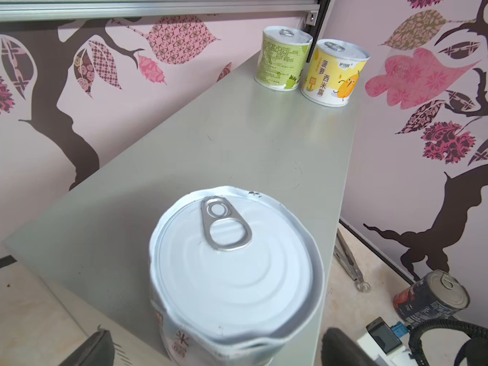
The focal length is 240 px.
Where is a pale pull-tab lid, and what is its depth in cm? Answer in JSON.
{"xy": [216, 208], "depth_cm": 11.9}
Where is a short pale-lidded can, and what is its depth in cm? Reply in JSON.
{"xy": [238, 270], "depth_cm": 10.0}
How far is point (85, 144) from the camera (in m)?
0.516
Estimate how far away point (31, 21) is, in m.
0.354
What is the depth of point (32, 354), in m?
0.417
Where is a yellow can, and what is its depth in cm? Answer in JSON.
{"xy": [339, 59], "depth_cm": 32.0}
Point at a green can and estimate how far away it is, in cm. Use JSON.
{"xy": [286, 42], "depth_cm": 33.6}
